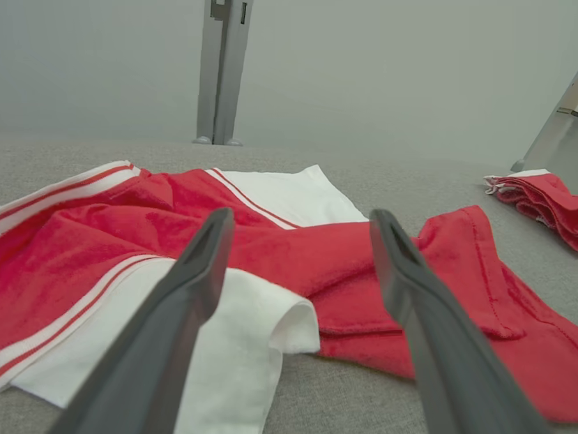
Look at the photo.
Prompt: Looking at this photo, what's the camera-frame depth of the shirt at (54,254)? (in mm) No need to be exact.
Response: 191

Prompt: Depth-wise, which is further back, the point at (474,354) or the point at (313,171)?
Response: point at (313,171)

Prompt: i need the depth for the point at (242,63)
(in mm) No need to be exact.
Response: 635

